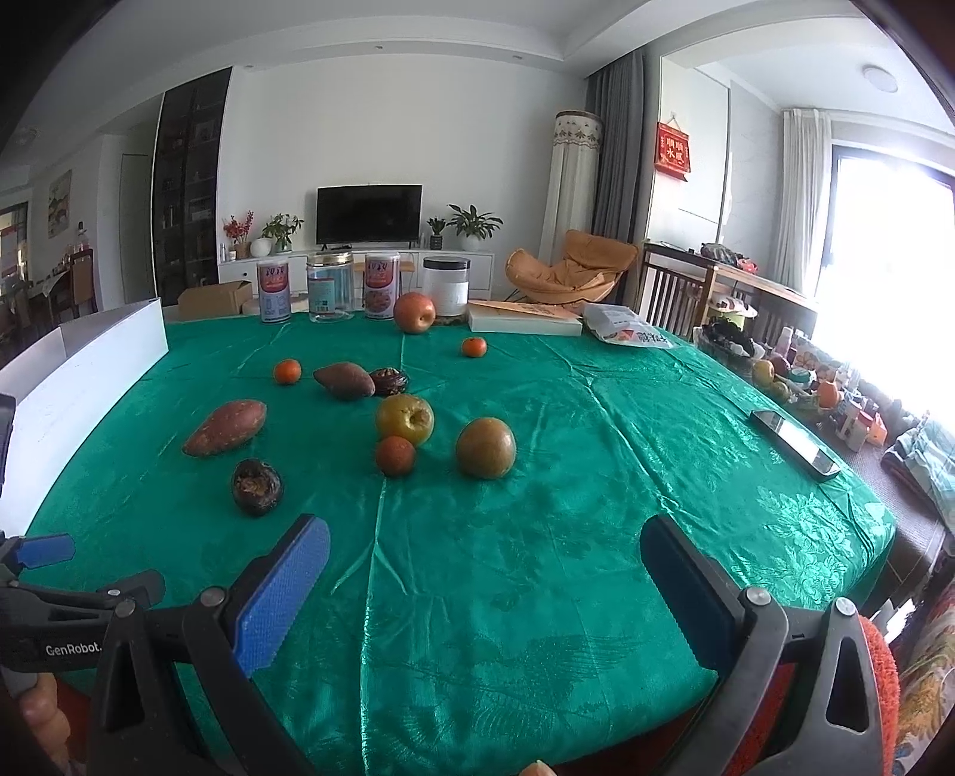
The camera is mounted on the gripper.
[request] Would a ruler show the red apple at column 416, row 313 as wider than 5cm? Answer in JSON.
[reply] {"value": true}
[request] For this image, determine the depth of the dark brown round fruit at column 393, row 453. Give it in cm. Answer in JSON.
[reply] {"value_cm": 27.7}
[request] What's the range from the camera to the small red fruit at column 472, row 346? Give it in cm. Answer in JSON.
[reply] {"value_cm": 51.4}
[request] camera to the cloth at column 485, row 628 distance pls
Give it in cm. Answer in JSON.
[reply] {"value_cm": 18.0}
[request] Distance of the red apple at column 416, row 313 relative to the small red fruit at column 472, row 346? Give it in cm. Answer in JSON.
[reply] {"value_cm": 11.8}
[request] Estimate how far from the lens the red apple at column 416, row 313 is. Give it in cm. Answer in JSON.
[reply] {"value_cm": 55.8}
